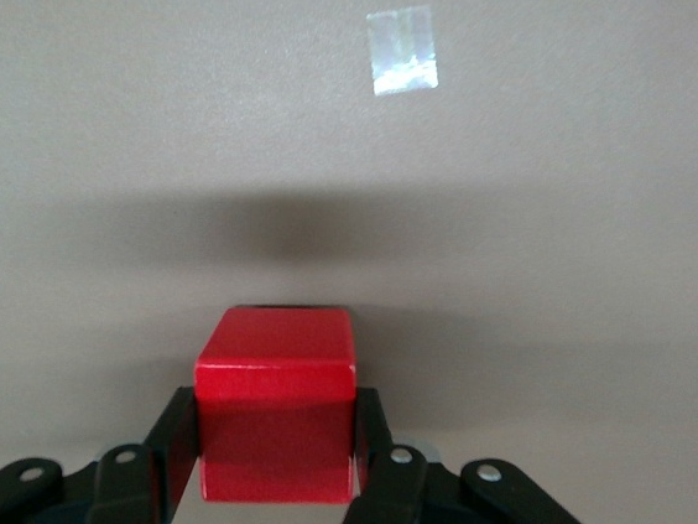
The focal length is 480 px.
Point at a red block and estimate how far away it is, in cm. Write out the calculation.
Location: (274, 420)
Edges: (197, 405), (355, 405)
Size in the image = 355 - 197 = 158 px
True size ~ 4.8 cm
Depth = focal length * true size / size in the image = 480 * 4.8 / 158 = 14.6 cm
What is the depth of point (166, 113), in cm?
18.5
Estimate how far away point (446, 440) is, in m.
0.208
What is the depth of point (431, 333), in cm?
19.9
